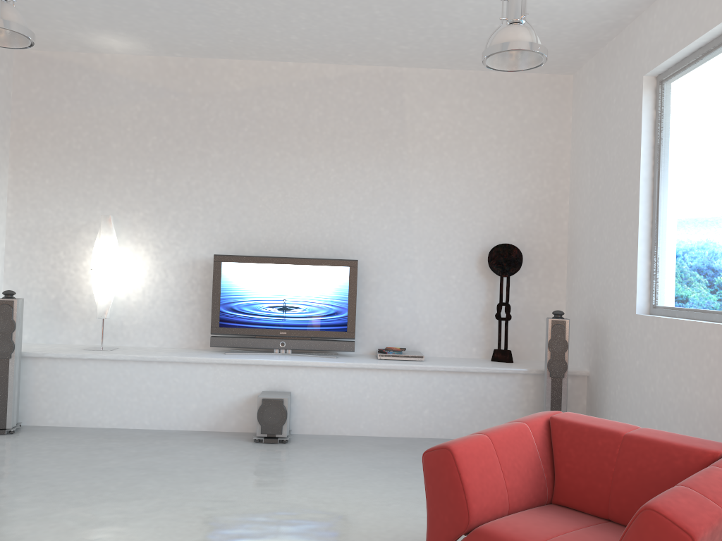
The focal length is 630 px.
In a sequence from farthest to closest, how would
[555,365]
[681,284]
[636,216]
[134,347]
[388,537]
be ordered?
[134,347] → [555,365] → [636,216] → [681,284] → [388,537]

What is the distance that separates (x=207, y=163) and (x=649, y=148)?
3939 millimetres

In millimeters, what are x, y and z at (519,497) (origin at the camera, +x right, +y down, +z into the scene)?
(712, 1018, 2801)

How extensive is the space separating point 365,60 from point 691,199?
3.24 meters

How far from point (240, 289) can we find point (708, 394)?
153 inches

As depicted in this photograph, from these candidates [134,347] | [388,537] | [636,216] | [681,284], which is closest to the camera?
[388,537]

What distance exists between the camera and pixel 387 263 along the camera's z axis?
20.2ft

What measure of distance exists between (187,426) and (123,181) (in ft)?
8.05

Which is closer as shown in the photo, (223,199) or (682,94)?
(682,94)

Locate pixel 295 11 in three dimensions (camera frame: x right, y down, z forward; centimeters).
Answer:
(-53, -207, 499)

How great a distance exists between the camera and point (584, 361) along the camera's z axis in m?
5.65

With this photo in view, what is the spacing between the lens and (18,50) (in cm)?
610

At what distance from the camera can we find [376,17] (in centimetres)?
505

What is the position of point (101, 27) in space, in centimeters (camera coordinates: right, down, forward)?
(-226, -212, 545)

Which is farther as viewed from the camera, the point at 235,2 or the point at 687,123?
the point at 235,2

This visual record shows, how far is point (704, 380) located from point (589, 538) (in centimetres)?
180

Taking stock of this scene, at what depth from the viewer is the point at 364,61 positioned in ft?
19.9

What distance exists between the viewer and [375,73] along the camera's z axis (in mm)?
6179

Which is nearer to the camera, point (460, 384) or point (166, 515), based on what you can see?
point (166, 515)

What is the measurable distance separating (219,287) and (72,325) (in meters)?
1.53

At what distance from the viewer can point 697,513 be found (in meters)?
2.04

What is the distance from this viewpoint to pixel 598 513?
2.78 m

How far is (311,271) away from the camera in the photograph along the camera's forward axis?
5895 mm
